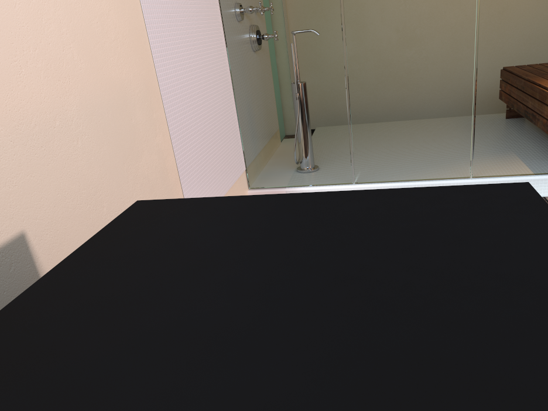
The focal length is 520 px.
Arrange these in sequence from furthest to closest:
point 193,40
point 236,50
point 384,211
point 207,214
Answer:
1. point 236,50
2. point 193,40
3. point 207,214
4. point 384,211

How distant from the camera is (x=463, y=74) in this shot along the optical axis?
9.41 ft

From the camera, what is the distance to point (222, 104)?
2.90m

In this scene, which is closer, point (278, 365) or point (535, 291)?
point (278, 365)

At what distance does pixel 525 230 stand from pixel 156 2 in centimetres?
179

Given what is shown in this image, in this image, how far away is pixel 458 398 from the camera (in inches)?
18.4

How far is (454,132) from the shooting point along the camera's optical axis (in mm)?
2991

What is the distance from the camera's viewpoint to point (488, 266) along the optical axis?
692 millimetres

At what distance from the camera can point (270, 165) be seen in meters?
3.26

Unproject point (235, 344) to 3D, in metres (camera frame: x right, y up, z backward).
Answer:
(-0.04, -0.16, -0.58)

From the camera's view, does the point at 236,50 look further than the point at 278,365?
Yes

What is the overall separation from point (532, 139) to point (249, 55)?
166cm

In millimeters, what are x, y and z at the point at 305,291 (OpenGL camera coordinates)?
(41, -114, -679)

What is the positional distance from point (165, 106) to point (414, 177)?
1647mm

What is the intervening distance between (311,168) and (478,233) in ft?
8.03

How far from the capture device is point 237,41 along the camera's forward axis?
3017mm

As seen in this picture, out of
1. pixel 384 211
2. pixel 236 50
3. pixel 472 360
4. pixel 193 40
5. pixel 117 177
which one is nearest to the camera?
pixel 472 360

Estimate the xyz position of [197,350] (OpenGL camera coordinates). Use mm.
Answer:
(-87, -165, -581)

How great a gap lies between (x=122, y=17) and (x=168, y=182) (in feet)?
2.08

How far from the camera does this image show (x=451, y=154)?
3.04 meters

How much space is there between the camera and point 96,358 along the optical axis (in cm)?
59

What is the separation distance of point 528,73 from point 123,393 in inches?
113

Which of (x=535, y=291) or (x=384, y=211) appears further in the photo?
(x=384, y=211)
